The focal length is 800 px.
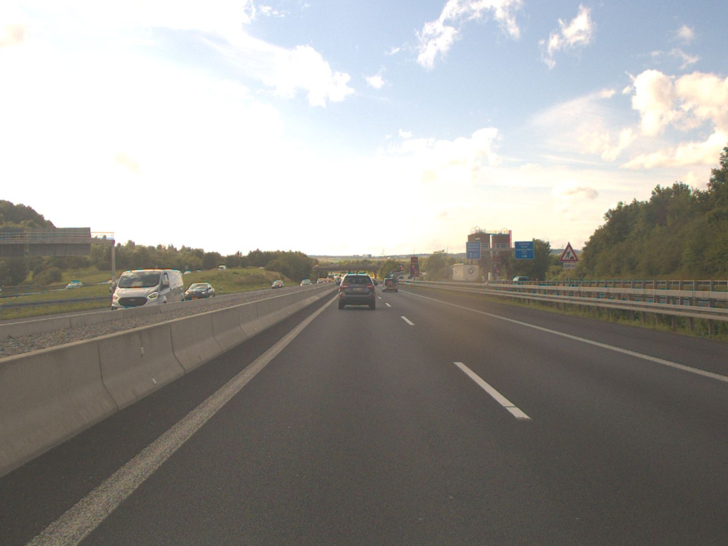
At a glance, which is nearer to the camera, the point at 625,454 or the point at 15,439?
the point at 15,439

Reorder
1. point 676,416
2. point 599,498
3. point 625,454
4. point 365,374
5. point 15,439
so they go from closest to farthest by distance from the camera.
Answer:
point 599,498 → point 15,439 → point 625,454 → point 676,416 → point 365,374

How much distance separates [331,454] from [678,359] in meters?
10.3

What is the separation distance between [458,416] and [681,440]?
238cm

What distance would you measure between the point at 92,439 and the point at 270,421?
6.21 ft

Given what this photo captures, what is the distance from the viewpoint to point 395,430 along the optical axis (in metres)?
8.04

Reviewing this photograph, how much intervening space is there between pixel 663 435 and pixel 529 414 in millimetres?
1598

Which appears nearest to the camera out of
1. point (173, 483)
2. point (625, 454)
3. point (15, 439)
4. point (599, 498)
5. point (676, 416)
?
point (599, 498)

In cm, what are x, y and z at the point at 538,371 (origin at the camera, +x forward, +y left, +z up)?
(1319, -290, -156)

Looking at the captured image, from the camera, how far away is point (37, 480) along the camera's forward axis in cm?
598

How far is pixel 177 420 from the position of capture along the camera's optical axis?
28.2ft

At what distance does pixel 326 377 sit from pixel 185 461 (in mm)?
5588

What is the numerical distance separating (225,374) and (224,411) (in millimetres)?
3630

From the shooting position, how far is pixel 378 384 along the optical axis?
11.6 m

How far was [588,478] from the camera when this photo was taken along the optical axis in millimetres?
6088

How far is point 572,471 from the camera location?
629 centimetres

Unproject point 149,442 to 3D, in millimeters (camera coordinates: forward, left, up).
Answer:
(7440, 2007, -1508)

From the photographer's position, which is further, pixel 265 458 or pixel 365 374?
pixel 365 374

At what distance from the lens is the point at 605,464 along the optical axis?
6621 millimetres

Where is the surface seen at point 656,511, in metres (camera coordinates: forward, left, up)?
(5.24, -1.93, -1.51)

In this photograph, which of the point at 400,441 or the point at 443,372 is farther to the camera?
the point at 443,372

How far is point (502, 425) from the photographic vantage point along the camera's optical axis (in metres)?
8.40

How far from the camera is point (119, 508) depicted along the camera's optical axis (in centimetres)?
534
